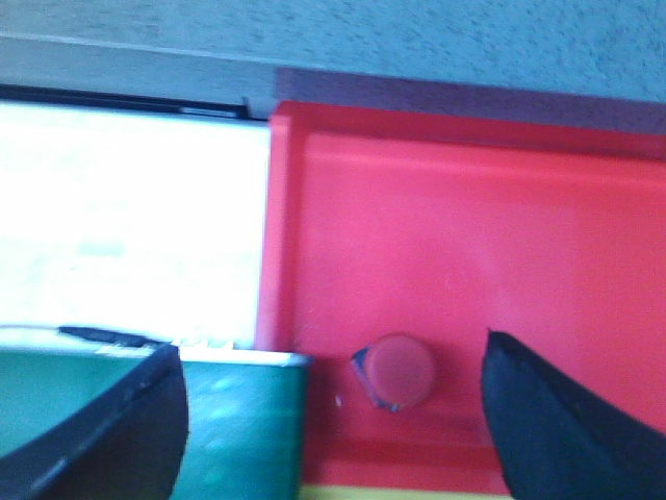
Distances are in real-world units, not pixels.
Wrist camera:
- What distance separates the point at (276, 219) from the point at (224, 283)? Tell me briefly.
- Straight line: 5.9 cm.
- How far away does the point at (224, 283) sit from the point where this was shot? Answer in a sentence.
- It's 34.6 cm away.
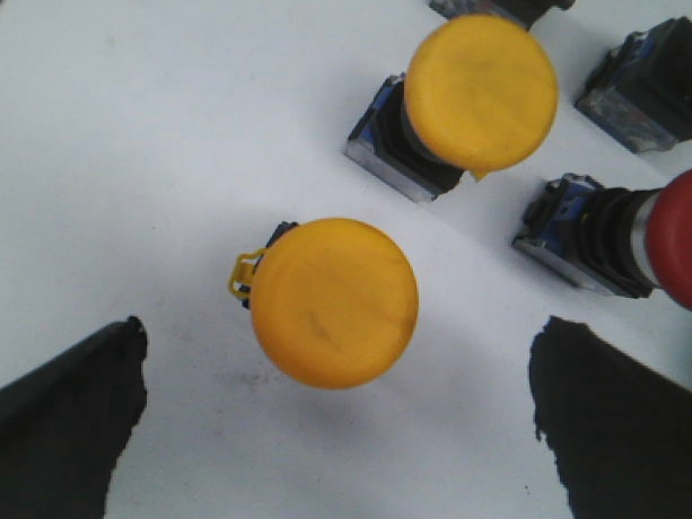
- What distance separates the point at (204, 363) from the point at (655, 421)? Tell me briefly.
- Straight line: 14.7 cm.
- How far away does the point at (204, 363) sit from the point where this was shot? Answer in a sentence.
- It's 19.1 cm away.
